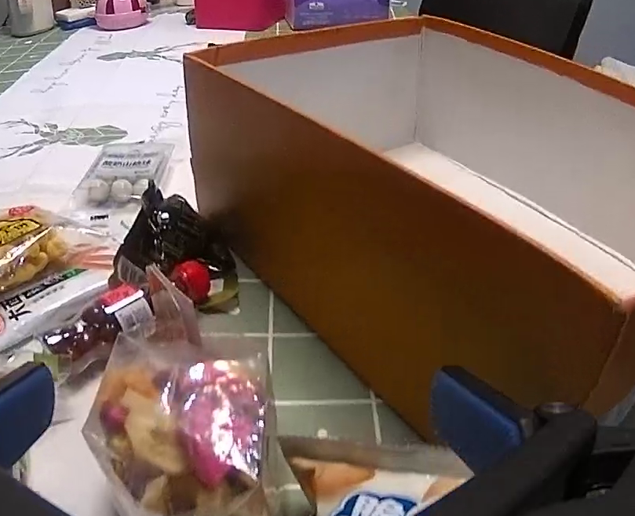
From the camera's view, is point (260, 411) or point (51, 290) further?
point (51, 290)

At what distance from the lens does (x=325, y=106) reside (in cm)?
42.5

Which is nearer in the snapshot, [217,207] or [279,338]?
[279,338]

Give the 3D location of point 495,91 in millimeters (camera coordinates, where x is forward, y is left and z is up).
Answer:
(411, -134, 121)

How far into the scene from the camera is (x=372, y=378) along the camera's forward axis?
275 mm

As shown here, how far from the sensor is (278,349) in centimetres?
29.9

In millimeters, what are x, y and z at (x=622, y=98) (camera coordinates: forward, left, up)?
(326, -194, 96)

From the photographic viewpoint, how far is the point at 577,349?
0.551 feet

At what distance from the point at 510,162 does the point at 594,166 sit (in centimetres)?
7.7

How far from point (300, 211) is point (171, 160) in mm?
229

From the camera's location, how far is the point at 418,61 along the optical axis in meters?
0.460

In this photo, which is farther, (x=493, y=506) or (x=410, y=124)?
(x=410, y=124)

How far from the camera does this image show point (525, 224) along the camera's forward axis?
0.403m

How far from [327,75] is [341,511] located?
318 millimetres

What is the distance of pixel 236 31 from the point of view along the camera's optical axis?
32.77 inches

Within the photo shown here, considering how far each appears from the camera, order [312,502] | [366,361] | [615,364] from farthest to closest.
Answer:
[366,361]
[312,502]
[615,364]

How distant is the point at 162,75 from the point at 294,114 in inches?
18.38

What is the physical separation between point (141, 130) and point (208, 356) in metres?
0.382

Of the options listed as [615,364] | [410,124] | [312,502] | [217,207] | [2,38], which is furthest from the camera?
[2,38]

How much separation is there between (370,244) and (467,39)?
0.249 metres

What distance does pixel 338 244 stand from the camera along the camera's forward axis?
0.863 ft

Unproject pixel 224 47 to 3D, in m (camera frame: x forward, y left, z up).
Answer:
(0.354, 0.057, 0.133)

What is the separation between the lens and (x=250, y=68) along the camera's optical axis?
372mm
